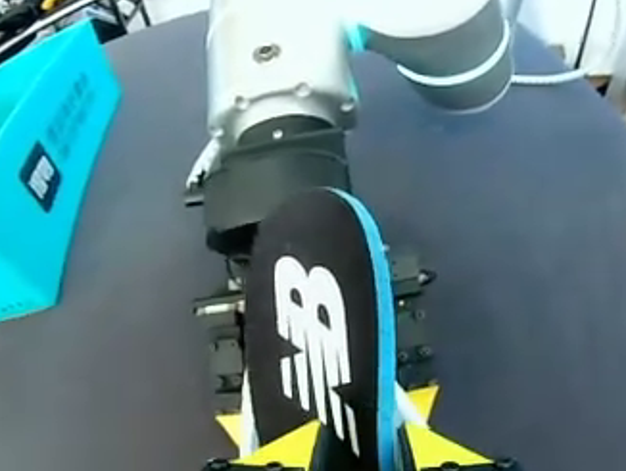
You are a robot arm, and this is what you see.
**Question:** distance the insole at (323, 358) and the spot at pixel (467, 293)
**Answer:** 19.1 cm.

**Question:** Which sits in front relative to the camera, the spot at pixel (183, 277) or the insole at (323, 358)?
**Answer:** The insole at (323, 358).

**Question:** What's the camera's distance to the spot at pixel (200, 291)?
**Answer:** 31.2 cm.

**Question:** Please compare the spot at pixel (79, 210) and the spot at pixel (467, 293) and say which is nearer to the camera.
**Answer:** The spot at pixel (467, 293).

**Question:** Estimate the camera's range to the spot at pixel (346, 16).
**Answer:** 25.1 cm.

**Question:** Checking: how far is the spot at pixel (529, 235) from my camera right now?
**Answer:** 30.0 cm.

